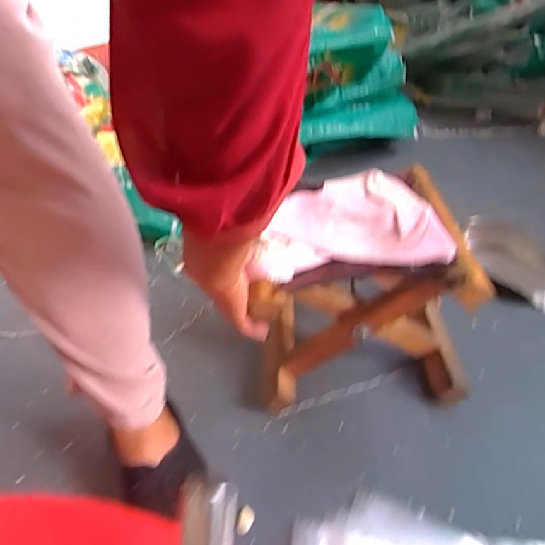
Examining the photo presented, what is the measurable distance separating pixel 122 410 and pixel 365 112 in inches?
34.96

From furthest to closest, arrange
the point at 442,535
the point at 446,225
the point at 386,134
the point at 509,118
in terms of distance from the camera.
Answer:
1. the point at 509,118
2. the point at 386,134
3. the point at 446,225
4. the point at 442,535

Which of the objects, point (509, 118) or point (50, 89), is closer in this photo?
point (50, 89)

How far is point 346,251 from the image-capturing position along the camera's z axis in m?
0.510

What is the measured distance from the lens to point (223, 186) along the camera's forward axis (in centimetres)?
25.6

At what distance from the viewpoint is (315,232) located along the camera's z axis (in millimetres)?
536

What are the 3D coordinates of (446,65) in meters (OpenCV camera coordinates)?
(0.491, -0.586, 1.281)

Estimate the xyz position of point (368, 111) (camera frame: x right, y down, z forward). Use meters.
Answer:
(0.229, -0.385, 1.086)

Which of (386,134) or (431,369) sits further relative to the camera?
(386,134)

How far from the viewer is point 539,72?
1.121 metres

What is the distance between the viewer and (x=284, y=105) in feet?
0.765

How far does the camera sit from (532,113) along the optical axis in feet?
3.760

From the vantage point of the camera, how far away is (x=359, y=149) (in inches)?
49.09

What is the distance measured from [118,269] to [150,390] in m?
0.165

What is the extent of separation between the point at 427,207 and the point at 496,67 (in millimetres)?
881

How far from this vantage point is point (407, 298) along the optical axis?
47.2cm

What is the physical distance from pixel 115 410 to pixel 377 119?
2.961 feet

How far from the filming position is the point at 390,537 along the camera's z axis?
1.423ft

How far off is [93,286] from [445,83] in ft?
3.990

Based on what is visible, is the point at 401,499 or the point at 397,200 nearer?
the point at 401,499

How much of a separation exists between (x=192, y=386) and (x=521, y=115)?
1085 millimetres

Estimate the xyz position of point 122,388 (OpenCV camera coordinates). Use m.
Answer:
(-0.160, 0.123, 0.481)

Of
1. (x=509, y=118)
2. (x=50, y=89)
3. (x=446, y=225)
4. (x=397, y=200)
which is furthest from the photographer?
(x=509, y=118)
